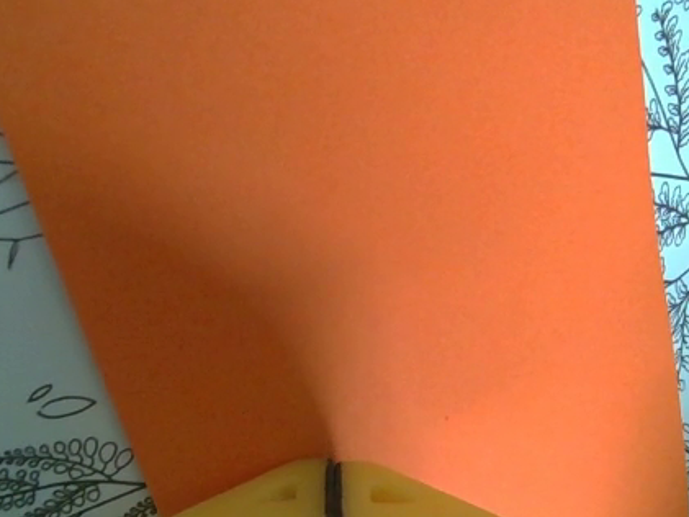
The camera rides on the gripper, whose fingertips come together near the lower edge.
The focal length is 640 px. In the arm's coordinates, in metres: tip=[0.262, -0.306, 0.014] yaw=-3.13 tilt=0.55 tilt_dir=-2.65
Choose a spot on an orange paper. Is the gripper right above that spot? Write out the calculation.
Orange paper: at (282, 324)
Spot straight below the gripper: (329, 489)
Gap right in the picture ~ -0.007 m
Gap up in the picture ~ 0.027 m
Picture right, in the arm's axes = (cos(yaw), sin(yaw)) = (cos(-3.13), sin(-3.13)) = (-1.000, -0.012)
Picture up, in the arm's axes = (-sin(yaw), cos(yaw)) = (0.012, -1.000)
Move = gap right * picture right + gap up * picture up = -0.007 * (-1.000, -0.012) + 0.027 * (0.012, -1.000) = (0.007, -0.027) m
New position = tip + move = (0.262, -0.306) + (0.007, -0.027) = (0.269, -0.333) m
Length of the move = sqrt(0.007**2 + (-0.027)**2) = 0.028 m
Lined up (within 0.02 m)? 0.028 >= 0.02, so no
